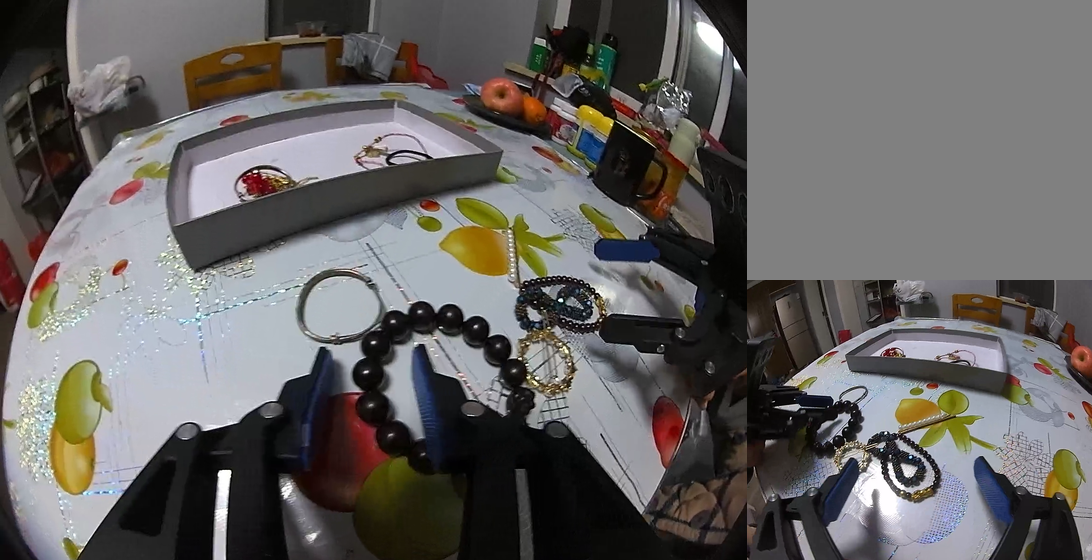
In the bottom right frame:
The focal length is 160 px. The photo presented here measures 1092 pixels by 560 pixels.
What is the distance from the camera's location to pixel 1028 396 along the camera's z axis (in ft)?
0.66

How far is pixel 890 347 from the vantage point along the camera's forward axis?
0.37 meters

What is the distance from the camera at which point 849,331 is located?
1.91 m

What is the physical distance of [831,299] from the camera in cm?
159.1

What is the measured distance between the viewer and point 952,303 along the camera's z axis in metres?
1.09

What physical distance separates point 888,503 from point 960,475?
0.07 meters

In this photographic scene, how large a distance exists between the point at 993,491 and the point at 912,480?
0.236ft

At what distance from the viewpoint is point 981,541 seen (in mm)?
87

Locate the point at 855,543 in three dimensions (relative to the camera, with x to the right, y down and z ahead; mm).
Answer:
(-52, 102, 90)

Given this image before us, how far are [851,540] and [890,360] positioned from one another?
0.24m

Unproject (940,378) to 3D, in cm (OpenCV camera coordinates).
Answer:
(3.1, -6.3, 22.9)

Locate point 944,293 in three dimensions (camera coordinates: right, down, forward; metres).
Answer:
(0.233, -1.133, 1.042)

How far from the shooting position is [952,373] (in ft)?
0.70

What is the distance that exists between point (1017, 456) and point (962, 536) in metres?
0.10

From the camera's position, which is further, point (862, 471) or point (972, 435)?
point (972, 435)

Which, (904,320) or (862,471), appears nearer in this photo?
(862,471)

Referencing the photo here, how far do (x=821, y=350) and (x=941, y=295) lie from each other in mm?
2868

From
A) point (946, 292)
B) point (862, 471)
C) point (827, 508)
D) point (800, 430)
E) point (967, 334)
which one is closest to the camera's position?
point (827, 508)

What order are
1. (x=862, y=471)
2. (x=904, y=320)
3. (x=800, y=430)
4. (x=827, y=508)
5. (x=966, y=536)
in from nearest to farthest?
(x=827, y=508) < (x=966, y=536) < (x=862, y=471) < (x=800, y=430) < (x=904, y=320)

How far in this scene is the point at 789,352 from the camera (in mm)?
2177

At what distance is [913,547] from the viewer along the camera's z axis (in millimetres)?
89

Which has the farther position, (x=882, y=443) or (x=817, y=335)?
(x=817, y=335)

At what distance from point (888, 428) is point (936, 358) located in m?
0.19
